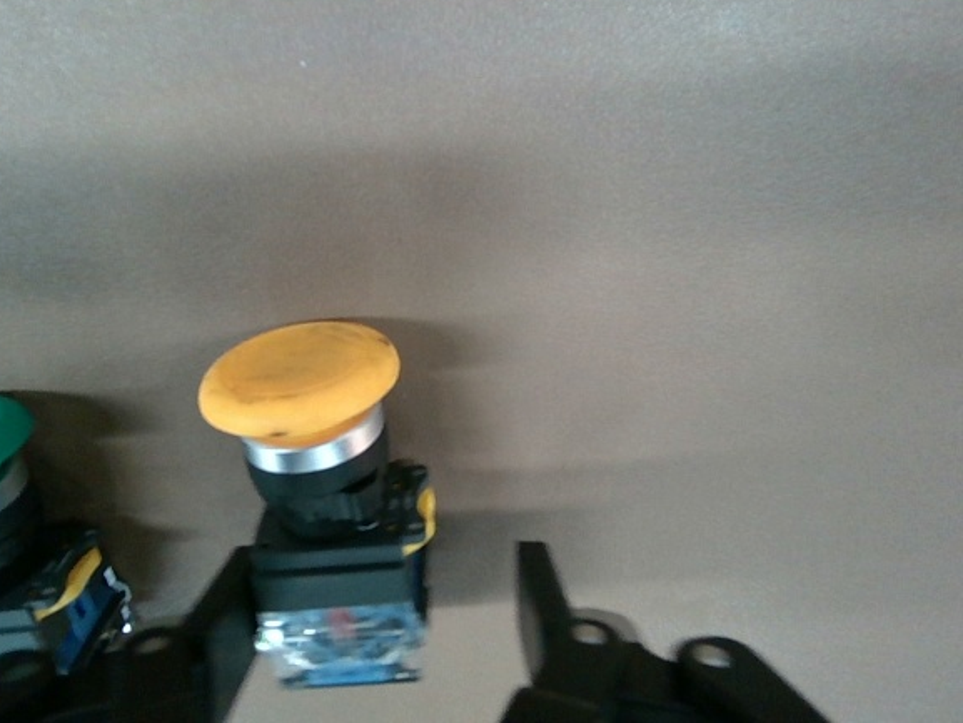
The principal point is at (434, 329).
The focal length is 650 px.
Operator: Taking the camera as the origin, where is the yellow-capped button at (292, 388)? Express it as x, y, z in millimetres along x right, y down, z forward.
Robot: -26, 11, 119
